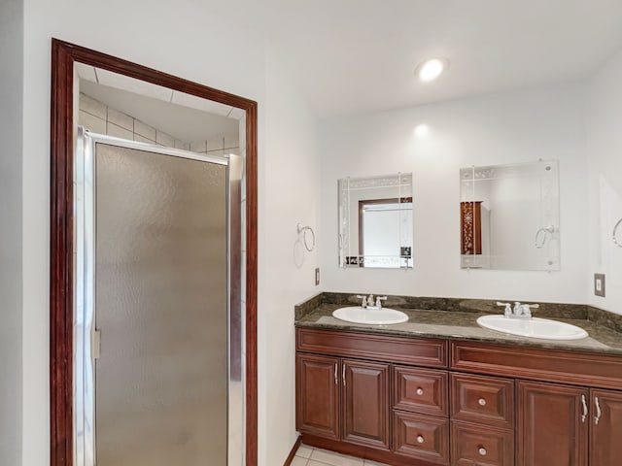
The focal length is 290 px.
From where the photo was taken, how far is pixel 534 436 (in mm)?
1553

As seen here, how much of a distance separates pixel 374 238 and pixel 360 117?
1044mm

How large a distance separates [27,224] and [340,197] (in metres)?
2.02

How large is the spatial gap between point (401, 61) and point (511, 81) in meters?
0.84

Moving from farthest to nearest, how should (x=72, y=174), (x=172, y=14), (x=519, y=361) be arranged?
(x=519, y=361) > (x=172, y=14) > (x=72, y=174)

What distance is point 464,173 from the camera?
223cm

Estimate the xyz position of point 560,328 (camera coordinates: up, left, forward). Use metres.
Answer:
(-0.60, -1.57, 1.83)

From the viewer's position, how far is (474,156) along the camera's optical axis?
87.0 inches

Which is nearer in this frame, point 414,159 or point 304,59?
point 304,59

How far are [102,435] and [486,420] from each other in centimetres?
190

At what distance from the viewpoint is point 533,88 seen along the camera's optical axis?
208cm

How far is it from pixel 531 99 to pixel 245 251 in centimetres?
227

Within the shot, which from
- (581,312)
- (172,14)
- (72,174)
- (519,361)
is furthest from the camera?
(581,312)

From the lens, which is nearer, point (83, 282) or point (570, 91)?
point (83, 282)

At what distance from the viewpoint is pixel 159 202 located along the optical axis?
1.32 meters

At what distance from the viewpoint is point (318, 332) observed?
1.96 metres

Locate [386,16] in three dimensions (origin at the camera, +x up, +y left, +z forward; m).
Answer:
(1.06, -0.37, 1.42)

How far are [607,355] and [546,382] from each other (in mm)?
311

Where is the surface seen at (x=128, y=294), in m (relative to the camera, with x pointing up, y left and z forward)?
(-0.26, 0.77, 1.22)

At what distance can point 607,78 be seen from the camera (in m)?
1.77

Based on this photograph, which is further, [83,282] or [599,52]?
[599,52]

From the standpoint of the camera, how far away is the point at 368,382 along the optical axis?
1858 mm

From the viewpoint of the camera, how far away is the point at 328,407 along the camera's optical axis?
6.33 feet
